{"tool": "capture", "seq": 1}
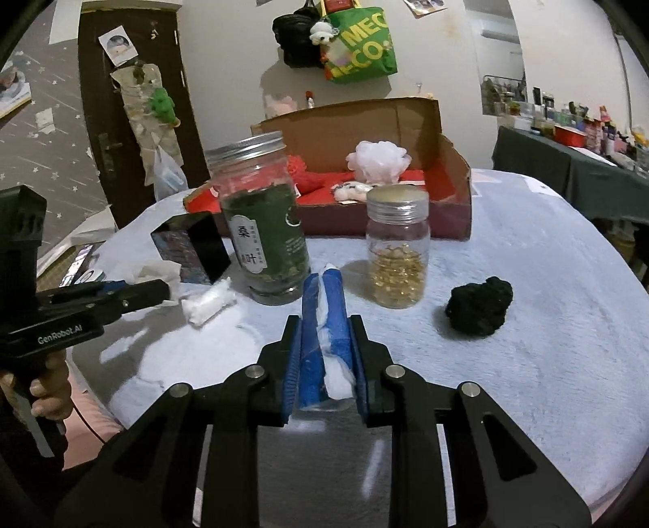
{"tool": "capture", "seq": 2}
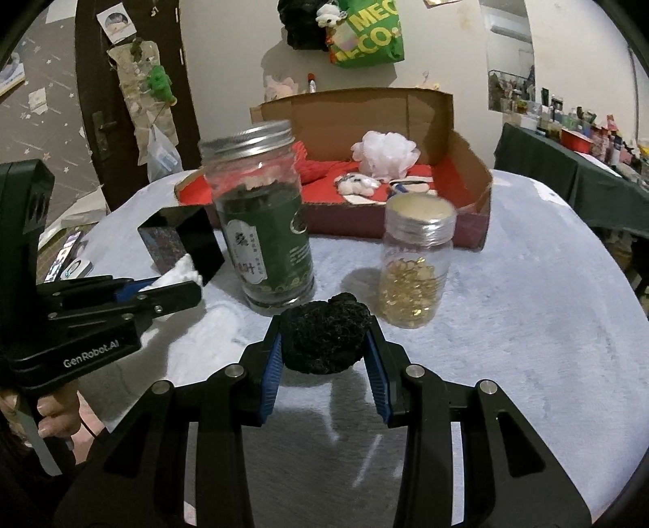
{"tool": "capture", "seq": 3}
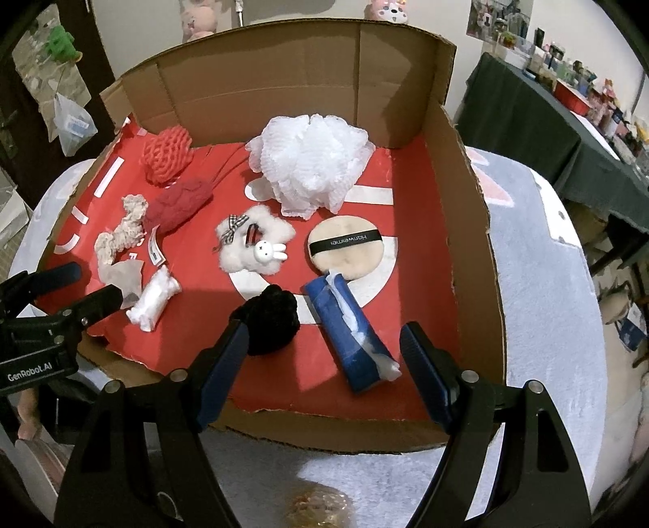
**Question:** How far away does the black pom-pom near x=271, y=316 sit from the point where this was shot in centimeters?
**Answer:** 13.5 centimeters.

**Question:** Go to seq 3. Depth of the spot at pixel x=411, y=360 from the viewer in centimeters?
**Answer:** 9.2 centimeters.

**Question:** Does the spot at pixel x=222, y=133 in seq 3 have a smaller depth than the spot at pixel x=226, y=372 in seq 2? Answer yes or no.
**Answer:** No.

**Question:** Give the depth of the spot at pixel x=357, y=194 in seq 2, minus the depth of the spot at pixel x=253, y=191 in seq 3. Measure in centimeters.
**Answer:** 9.3 centimeters.

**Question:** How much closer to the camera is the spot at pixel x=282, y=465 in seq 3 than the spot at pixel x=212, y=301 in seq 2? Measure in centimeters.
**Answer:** 8.0 centimeters.

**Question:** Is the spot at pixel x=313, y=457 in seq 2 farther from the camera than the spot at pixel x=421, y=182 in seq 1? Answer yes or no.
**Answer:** No.

